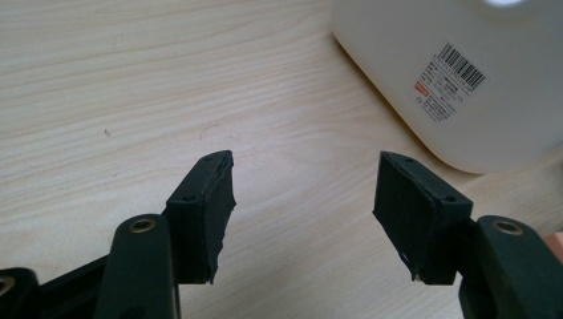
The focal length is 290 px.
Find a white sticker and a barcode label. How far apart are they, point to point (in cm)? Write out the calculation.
White sticker: at (450, 80), depth: about 14.0 cm
Barcode label: at (450, 56), depth: about 13.5 cm
Difference across the image: about 1.0 cm
Depth difference = 14.0 - 13.5 = 0.5 cm
Straight-line distance = sqrt(difference across the image^2 + depth difference^2) = sqrt(1.0^2 + 0.5^2) = 1.1 cm
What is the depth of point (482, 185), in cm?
17.4
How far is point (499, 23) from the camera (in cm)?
11.2
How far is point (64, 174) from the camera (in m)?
0.148
